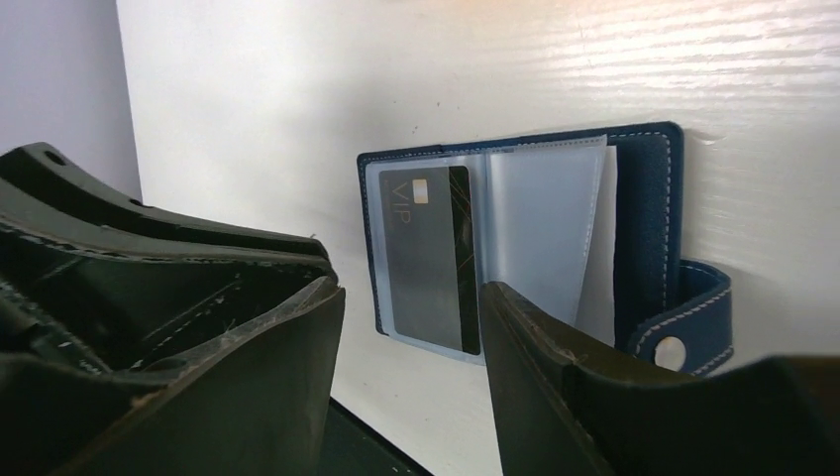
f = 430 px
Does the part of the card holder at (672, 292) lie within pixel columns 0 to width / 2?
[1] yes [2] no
2

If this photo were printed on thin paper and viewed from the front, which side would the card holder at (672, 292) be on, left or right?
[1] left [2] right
2

